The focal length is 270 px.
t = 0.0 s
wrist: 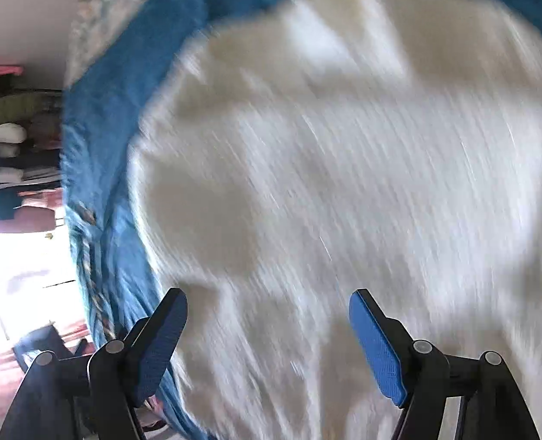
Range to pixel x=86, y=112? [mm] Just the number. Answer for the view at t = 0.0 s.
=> 307
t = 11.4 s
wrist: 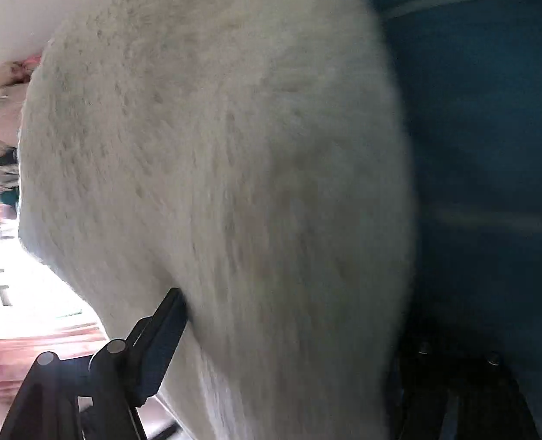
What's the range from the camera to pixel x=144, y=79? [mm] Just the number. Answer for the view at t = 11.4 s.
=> 94
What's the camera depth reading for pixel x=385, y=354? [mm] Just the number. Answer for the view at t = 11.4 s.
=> 63
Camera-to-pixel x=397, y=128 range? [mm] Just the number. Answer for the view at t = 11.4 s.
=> 54
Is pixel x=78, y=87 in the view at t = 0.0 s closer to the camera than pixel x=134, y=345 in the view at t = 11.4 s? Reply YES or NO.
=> NO
